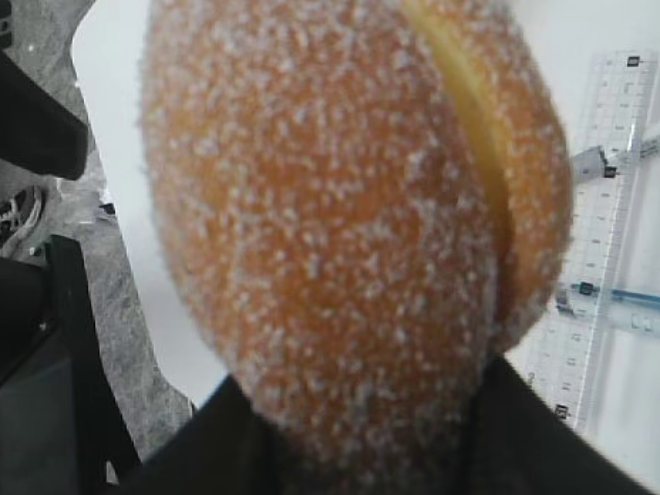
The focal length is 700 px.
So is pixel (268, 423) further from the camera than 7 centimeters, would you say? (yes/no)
yes

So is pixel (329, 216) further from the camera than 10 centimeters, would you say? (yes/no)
no

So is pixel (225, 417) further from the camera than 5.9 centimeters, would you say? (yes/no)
yes

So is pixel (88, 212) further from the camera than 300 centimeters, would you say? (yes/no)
no

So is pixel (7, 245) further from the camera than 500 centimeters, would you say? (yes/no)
no

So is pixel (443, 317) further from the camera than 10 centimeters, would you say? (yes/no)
no

